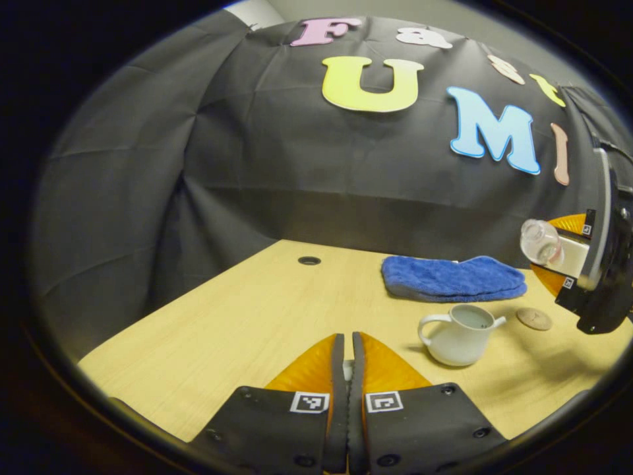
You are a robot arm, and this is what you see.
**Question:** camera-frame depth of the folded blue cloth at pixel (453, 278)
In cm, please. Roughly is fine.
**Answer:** 36 cm

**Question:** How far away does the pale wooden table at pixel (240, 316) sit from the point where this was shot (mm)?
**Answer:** 269 mm

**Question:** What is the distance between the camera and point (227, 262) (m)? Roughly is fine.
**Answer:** 0.71 m

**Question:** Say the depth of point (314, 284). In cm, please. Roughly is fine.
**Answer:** 40 cm

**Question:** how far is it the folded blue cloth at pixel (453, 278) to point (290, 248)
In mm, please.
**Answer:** 452 mm

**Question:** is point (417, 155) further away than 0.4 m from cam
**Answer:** yes

